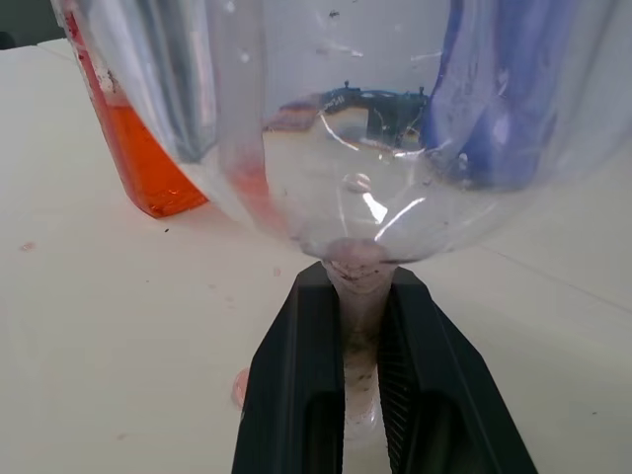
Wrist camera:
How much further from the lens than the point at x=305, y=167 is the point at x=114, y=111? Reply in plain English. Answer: The front-to-back separation from the point at x=305, y=167 back to the point at x=114, y=111 is 4 inches.
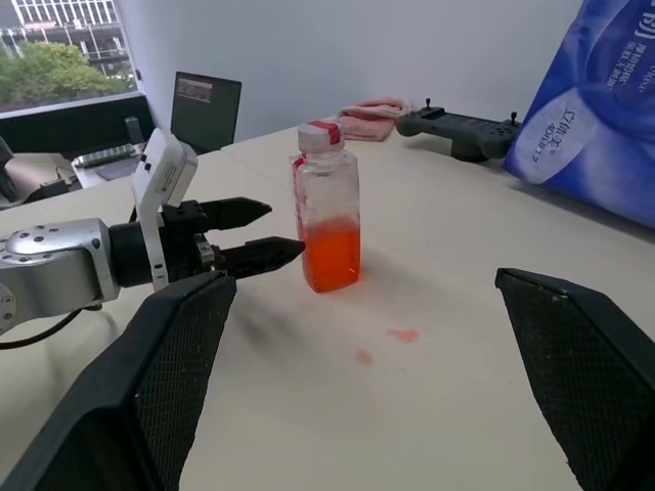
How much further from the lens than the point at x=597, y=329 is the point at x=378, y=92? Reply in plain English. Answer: The front-to-back separation from the point at x=597, y=329 back to the point at x=378, y=92 is 31 inches.
